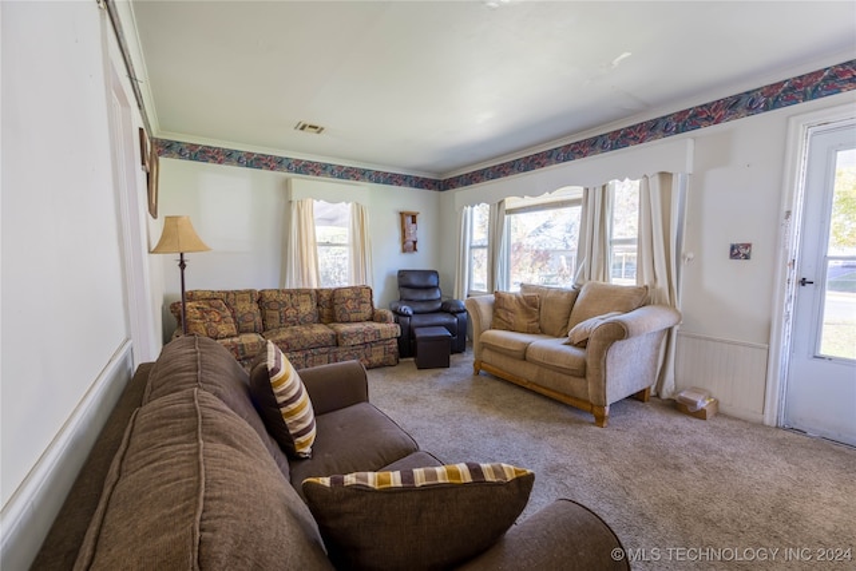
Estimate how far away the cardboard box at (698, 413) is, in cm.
265.4
